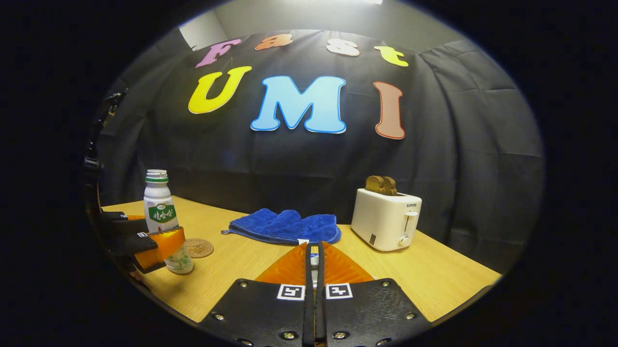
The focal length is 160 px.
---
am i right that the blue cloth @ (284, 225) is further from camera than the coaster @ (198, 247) yes
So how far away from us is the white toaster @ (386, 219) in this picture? around 32.0 cm
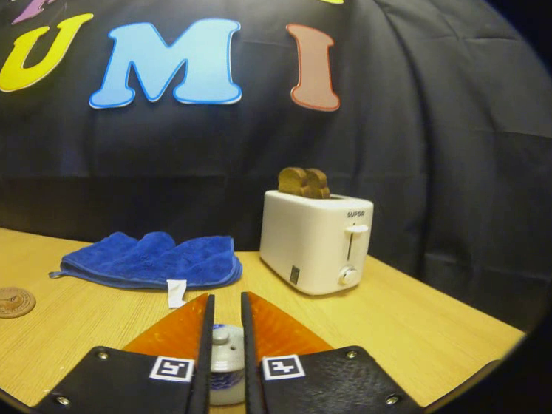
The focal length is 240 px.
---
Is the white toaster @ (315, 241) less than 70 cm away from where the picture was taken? yes
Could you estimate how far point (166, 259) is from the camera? around 35.6 cm
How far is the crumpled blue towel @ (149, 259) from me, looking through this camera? around 33.9 cm
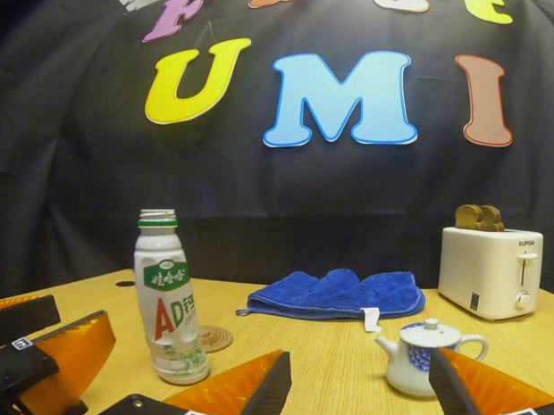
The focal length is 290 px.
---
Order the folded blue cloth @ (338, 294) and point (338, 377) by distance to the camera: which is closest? point (338, 377)
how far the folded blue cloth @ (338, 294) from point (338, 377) around 20.5 cm
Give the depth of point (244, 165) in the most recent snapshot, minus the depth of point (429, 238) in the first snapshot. 33.4 cm
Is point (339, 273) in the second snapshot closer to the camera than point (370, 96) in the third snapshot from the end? yes
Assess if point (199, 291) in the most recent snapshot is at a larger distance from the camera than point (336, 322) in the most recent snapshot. yes
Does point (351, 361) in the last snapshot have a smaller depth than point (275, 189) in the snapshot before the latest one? yes
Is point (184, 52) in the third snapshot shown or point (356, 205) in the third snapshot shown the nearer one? point (356, 205) in the third snapshot shown
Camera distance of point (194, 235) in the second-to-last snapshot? around 50.7 cm
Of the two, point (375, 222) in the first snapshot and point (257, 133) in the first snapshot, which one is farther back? point (257, 133) in the first snapshot
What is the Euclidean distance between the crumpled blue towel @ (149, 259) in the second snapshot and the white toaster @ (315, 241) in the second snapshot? around 26.5 cm
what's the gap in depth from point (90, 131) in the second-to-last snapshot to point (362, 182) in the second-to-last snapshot around 23.2 cm
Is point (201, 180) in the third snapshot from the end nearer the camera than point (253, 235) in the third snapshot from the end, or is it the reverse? point (253, 235) in the third snapshot from the end
